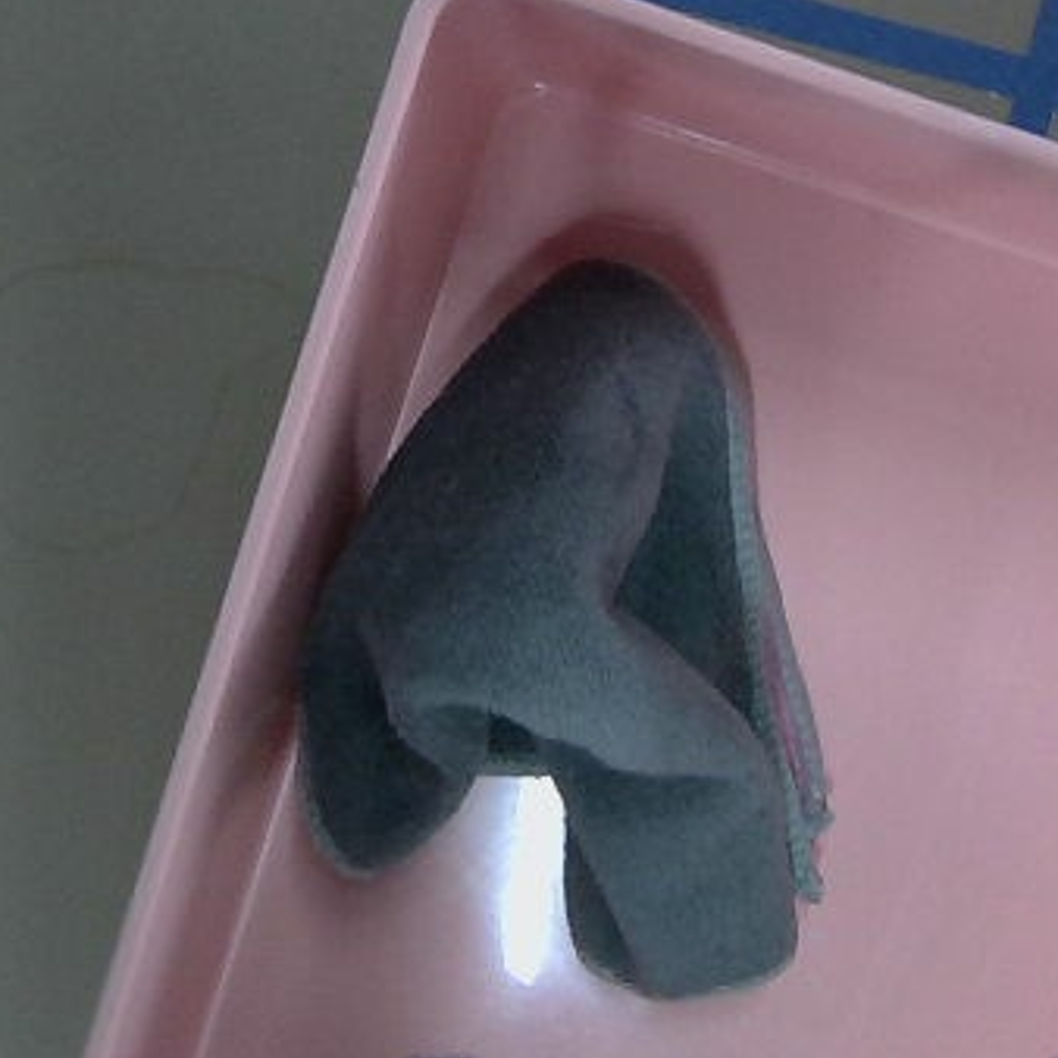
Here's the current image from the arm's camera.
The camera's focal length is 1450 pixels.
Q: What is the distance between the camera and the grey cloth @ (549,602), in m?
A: 0.263 m
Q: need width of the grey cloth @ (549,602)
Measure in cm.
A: 10.9 cm
